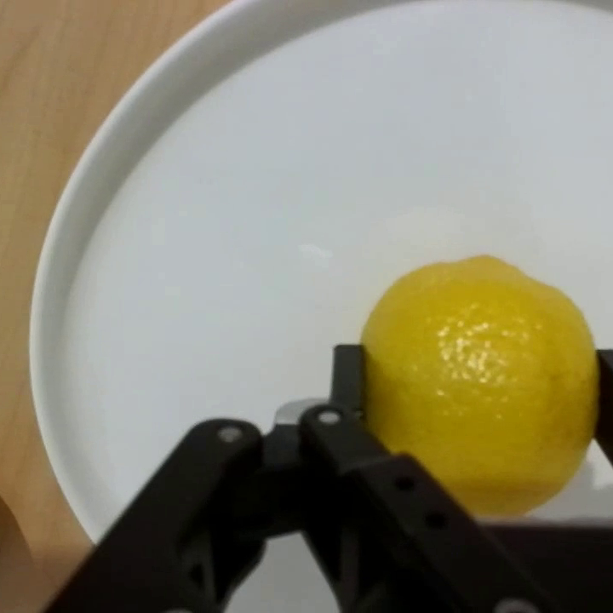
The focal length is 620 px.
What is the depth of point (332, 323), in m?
0.20
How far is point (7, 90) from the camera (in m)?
0.17
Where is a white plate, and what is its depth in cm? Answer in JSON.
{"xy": [610, 141], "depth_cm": 17.7}
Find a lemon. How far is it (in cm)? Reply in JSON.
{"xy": [477, 339], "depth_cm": 14.5}
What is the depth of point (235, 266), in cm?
18.5
